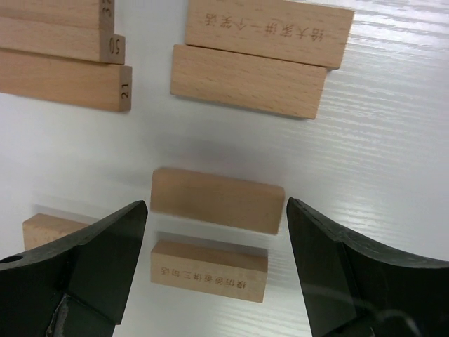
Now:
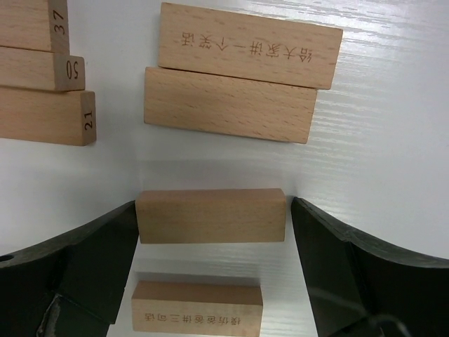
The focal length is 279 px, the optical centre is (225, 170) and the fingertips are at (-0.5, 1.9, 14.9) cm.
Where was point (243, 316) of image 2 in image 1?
[248, 281]
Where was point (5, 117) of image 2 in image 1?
[60, 84]
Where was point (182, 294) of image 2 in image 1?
[195, 254]
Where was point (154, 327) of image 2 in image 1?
[169, 281]
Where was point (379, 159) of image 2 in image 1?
[391, 142]
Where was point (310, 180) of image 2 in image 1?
[319, 157]
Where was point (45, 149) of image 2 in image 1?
[89, 114]
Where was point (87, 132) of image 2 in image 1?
[123, 100]
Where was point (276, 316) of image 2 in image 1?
[281, 283]
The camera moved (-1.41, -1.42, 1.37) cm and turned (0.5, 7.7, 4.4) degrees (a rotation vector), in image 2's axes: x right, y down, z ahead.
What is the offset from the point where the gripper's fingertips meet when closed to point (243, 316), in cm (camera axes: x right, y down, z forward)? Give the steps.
Match in image 1: (248, 281)
Lens distortion: small
With the camera's turn undone = (248, 281) rotated by (-0.5, -7.7, -4.4) degrees = (219, 283)
Parallax in y = 283 - 316 = -33 px
Pixels from centre = 283 - 170 = 113 px
Depth = (focal length · move down - pixels from centre · move ahead) / parallax = (279 · (-1.42) - 113 · 1.37) / (-33) = (-396.18 - 154.81) / (-33) = -550.99 / (-33) = 16.7 cm
Right of the camera ≈ 1.0 cm
Down from the camera ≈ 8.9 cm
From the fingertips = (right, down, depth) - fingertips = (1.0, 8.9, 16.7) - (-0.5, 1.9, 14.9) = (1.5, 7.0, 1.8) cm
Between the fingers? no
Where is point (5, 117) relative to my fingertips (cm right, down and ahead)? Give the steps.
Match in image 1: (60, 84)
Lens distortion: small
With the camera's turn undone = (60, 84) rotated by (-0.5, -7.7, -4.4) degrees = (-2, 94)
Parallax in y = 94 - 117 = -23 px
Pixels from centre = 94 - 170 = -76 px
Depth = (focal length · move down - pixels from centre · move ahead) / parallax = (279 · (-1.42) - (-76) · 1.37) / (-23) = (-396.18 - (-104.12)) / (-23) = -292.06 / (-23) = 12.7 cm
Right of the camera ≈ -10.2 cm
Down from the camera ≈ -2.4 cm
From the fingertips = (right, down, depth) - fingertips = (-10.2, -2.4, 12.7) - (-0.5, 1.9, 14.9) = (-9.7, -4.3, -2.2) cm
Between the fingers? no
